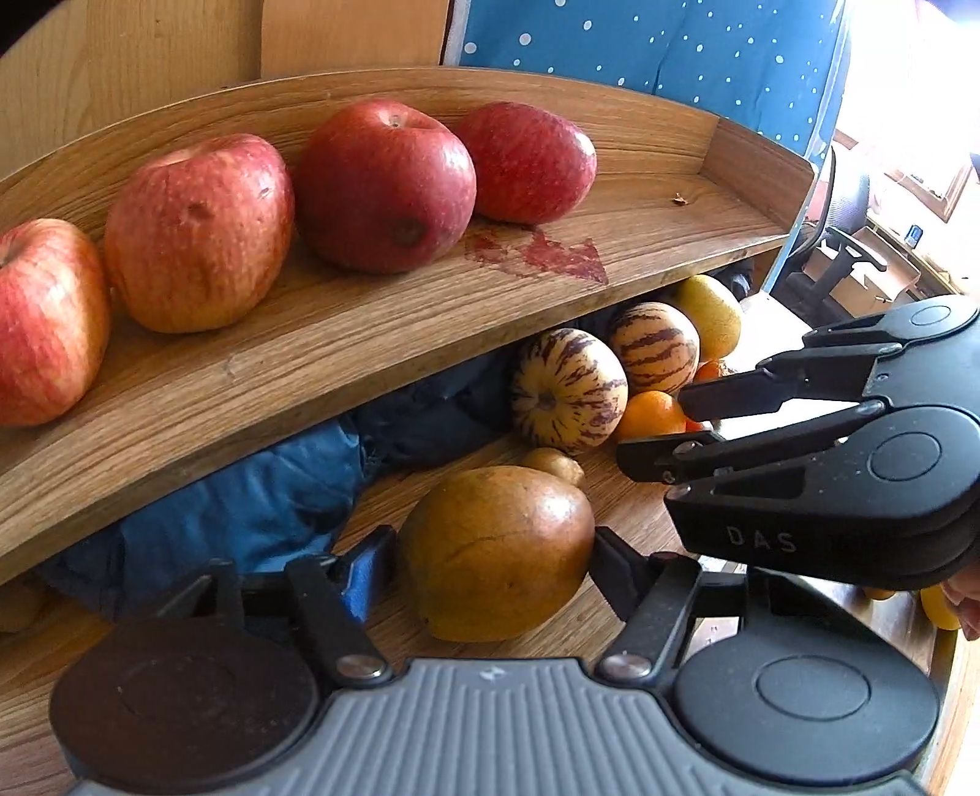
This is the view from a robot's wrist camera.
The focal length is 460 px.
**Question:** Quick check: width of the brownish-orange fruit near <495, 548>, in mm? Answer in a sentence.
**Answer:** The physical width of the brownish-orange fruit near <495, 548> comes out to 54 mm.

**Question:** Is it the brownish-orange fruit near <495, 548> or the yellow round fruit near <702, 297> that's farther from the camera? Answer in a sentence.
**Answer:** Of the brownish-orange fruit near <495, 548> and the yellow round fruit near <702, 297>, the camera is farther from the yellow round fruit.

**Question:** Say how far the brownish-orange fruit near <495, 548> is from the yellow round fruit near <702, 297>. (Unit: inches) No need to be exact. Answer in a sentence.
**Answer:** As the crow flies, the brownish-orange fruit near <495, 548> to the yellow round fruit near <702, 297> is 8 in.

